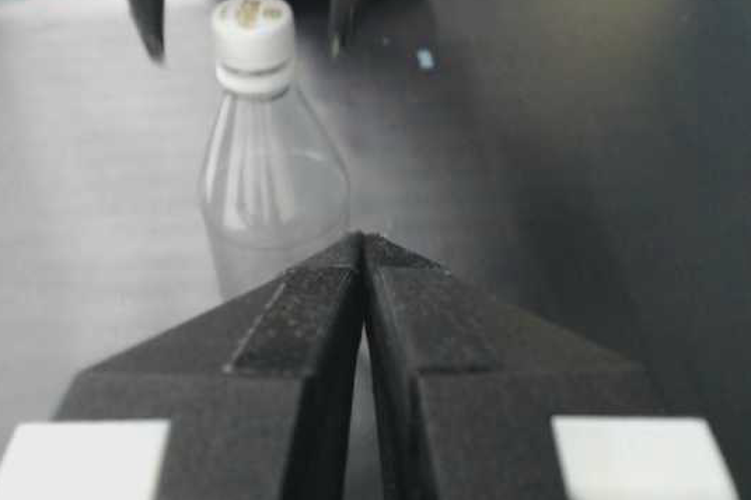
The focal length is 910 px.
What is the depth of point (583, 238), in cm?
52.6
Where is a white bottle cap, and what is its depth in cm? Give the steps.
Location: (254, 31)
Endpoints: (215, 44), (294, 44)
Apparent size = 294 − 215 = 79 px
Physical size ≈ 3.0 cm
Depth = focal length × physical size ÷ apparent size = 910 × 3.0 ÷ 79 = 34.6 cm
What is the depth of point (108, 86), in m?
0.661
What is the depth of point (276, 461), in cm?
8.1
